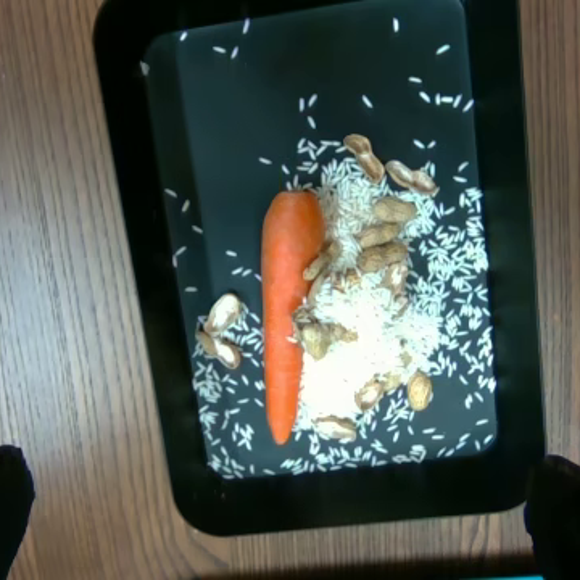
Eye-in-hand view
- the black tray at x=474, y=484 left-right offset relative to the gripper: 11.0 cm right.
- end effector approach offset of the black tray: 14.7 cm.
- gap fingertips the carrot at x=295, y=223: 17.3 cm.
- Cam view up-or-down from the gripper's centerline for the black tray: Down.
